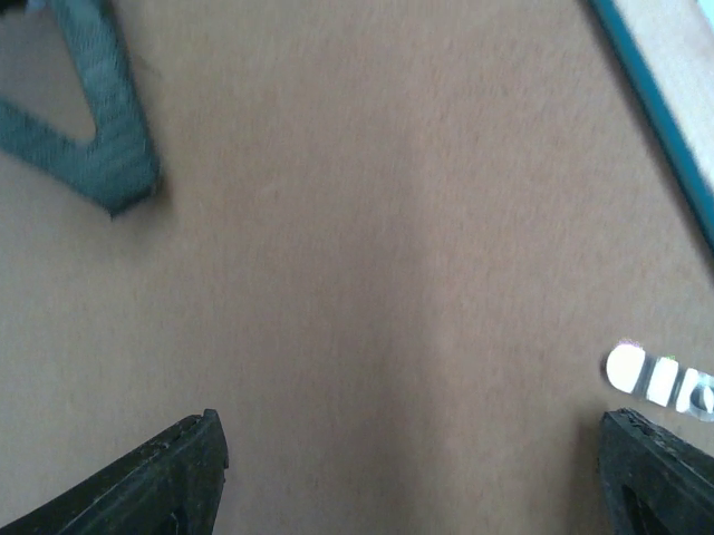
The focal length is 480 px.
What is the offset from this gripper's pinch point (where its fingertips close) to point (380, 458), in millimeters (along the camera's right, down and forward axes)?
(-5, 12, 21)

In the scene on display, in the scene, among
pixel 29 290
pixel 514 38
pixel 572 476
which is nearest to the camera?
pixel 572 476

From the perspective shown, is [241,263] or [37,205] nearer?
[241,263]

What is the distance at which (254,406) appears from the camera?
5.05 inches

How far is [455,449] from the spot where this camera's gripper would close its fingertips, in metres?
0.02

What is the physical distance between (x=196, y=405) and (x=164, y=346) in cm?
2.0

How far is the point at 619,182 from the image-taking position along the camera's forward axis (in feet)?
0.36

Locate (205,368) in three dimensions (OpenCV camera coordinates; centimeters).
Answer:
(-4.1, 2.8, 13.6)

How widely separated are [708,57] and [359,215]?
0.311 ft

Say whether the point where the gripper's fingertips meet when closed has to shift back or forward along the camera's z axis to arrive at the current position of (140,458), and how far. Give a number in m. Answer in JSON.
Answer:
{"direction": "back", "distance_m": 0.019}

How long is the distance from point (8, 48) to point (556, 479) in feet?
0.76

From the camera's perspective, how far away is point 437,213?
12.3 cm

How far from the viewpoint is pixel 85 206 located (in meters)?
0.16

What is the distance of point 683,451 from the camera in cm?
6.7

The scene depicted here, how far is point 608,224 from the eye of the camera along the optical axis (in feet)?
0.36

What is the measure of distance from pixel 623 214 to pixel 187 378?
121 mm

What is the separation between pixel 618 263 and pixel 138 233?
0.14 m

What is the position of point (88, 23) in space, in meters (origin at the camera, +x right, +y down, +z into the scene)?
(-0.057, -0.052, 0.107)

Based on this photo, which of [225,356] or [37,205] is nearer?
[225,356]

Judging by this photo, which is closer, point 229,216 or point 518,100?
point 518,100

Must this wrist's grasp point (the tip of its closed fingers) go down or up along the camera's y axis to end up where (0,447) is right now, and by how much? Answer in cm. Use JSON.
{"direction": "down", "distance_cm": 2.0}

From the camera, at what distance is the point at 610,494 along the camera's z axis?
0.280 feet

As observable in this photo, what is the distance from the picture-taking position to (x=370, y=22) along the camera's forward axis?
0.14 metres

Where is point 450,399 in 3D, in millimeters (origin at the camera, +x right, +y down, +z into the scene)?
(22, 31, 113)

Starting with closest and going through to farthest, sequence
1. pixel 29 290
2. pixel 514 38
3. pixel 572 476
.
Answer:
pixel 572 476, pixel 514 38, pixel 29 290

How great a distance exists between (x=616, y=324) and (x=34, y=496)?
0.548 feet

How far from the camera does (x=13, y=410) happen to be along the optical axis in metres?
0.16
